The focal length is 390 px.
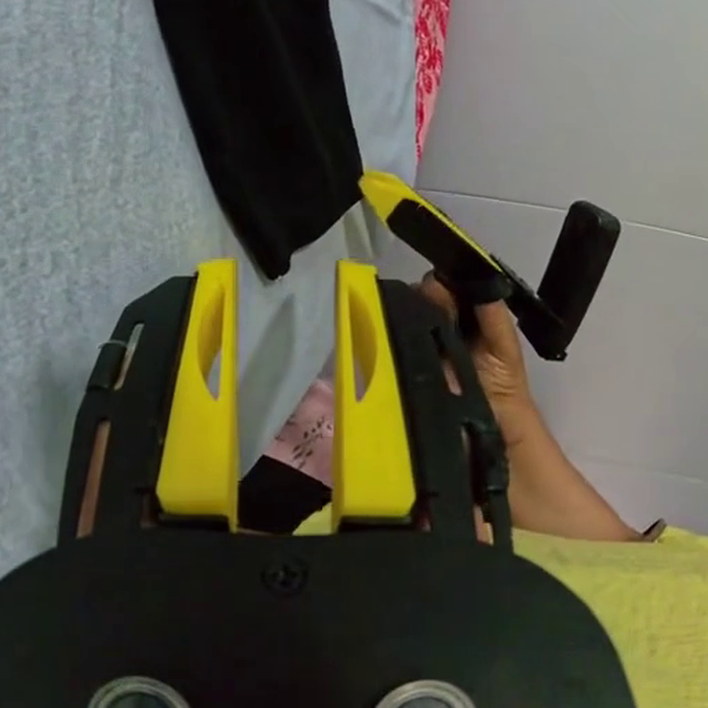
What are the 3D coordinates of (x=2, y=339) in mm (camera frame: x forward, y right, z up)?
(101, -122, -1)

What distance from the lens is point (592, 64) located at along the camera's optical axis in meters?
0.49

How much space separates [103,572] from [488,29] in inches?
32.61

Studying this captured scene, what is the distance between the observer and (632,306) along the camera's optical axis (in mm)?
704

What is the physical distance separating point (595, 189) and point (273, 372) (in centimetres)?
69.2

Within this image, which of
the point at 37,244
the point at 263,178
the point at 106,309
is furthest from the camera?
the point at 263,178

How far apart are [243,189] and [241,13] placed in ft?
0.30

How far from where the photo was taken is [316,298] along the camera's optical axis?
0.31 meters

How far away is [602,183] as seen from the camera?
0.61 metres

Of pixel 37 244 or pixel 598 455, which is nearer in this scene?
pixel 37 244

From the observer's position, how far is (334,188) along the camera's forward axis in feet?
0.81

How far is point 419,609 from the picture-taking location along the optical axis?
2.07 inches

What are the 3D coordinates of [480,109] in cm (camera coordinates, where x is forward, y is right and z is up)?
(62.6, 25.8, 44.3)

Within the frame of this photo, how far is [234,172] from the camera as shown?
172mm

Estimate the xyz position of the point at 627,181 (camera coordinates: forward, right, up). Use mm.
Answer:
(585, 523, 282)

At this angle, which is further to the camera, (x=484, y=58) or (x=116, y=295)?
(x=484, y=58)

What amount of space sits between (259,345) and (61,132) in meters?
0.18

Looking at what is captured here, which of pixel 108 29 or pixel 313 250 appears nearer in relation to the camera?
pixel 108 29

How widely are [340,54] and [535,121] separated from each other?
0.54 metres

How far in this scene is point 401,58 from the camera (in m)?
0.34

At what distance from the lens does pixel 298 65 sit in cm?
19.1

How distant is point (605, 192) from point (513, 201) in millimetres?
185

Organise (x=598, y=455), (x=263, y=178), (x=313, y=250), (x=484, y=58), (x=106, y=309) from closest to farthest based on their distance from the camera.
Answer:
1. (x=106, y=309)
2. (x=263, y=178)
3. (x=313, y=250)
4. (x=484, y=58)
5. (x=598, y=455)
